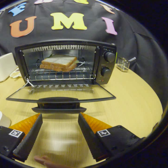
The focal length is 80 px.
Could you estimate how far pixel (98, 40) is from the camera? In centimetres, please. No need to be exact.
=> 64
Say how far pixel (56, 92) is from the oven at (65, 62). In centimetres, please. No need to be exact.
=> 13
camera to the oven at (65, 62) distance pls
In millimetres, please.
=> 224
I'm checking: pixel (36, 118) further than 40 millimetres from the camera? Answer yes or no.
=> Yes.
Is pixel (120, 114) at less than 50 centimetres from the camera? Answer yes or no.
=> Yes.
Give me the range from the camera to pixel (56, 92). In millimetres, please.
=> 255
